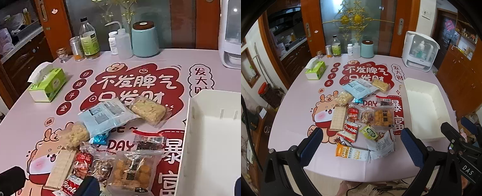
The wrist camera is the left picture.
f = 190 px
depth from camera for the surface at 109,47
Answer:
0.931 m
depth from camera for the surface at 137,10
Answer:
0.790 m
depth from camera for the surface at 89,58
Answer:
0.884 m
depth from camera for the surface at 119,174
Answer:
0.354 m
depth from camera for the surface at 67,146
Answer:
0.472 m
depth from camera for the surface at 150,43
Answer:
0.744 m
